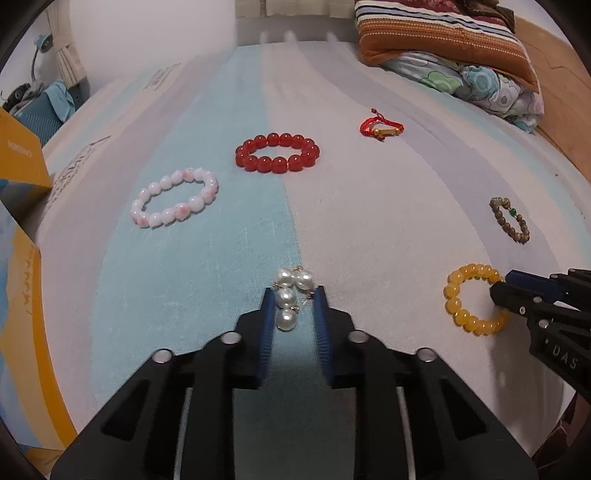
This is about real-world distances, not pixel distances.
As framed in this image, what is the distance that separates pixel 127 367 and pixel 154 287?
0.055m

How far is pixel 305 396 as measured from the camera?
9.0 centimetres

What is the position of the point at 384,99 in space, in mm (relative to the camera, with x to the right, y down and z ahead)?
(170, -268, 340)

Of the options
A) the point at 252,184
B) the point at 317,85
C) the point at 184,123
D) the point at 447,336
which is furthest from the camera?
the point at 317,85

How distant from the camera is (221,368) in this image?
61 millimetres

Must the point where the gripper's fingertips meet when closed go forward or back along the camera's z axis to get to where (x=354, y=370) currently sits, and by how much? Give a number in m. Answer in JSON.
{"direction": "back", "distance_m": 0.065}

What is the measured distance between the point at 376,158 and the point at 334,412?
207 millimetres

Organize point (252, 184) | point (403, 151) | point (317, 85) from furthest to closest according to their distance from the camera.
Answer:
point (317, 85), point (403, 151), point (252, 184)

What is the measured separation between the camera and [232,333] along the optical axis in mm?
79

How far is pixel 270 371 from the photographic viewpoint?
0.097 m

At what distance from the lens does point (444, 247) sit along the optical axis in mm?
138

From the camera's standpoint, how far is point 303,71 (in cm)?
46.1

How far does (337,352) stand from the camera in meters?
0.074

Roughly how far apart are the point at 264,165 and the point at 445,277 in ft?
0.532

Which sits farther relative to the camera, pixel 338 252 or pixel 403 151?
pixel 403 151

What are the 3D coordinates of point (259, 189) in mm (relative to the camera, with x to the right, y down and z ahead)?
(-26, -41, 171)

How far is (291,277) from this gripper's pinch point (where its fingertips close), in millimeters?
18

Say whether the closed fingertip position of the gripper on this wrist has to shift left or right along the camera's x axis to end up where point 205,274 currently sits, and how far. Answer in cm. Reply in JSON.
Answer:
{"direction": "left", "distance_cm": 5.3}

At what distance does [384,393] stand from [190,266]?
123 millimetres

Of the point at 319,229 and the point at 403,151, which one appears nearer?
the point at 319,229

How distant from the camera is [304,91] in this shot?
344 mm

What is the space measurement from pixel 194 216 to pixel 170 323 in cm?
7.9

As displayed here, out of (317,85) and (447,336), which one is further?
(317,85)

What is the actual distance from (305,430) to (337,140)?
24.4cm

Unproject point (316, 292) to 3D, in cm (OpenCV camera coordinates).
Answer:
(1.2, 2.6, 11.6)

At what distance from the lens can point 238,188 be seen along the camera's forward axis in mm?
172

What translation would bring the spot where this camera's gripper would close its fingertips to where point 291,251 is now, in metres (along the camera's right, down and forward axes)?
(-0.001, -0.030, 0.007)
